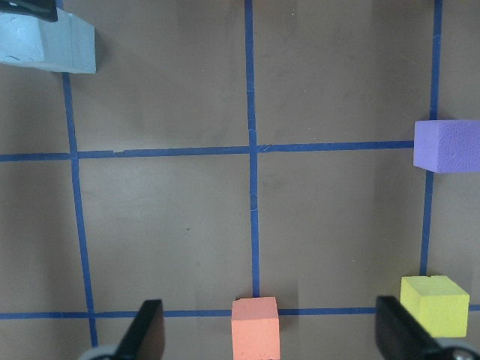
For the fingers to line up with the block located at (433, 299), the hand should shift 9.0 in to the right.
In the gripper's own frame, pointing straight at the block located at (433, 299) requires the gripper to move down.
